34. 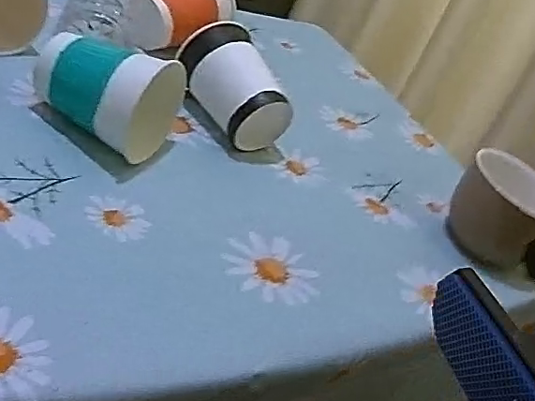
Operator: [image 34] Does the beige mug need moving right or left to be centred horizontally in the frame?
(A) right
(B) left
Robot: B
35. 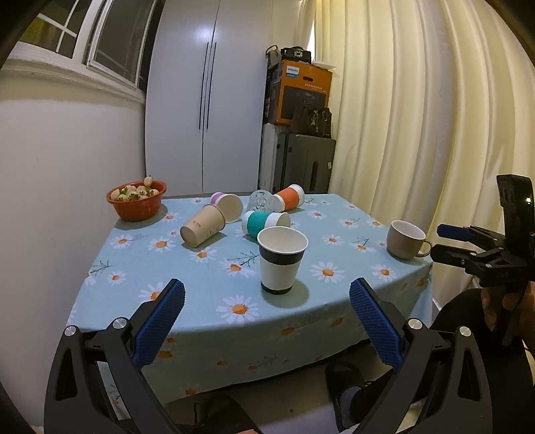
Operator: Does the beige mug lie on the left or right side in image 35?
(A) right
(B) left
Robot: A
